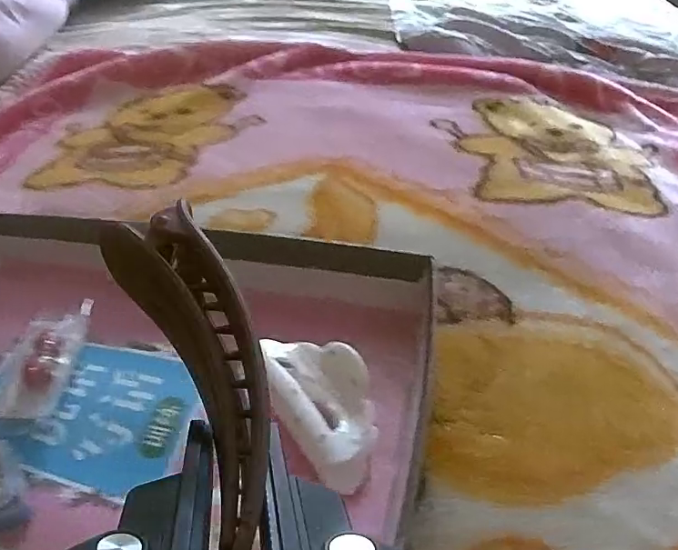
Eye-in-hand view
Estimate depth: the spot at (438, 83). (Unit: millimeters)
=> 559 millimeters
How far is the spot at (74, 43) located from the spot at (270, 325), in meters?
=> 0.818 meters
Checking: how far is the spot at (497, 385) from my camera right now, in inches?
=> 10.4 inches
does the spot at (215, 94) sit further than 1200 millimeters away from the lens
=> nope
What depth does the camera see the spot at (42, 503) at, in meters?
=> 0.201 meters
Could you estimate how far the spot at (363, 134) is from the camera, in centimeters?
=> 47.5 centimeters
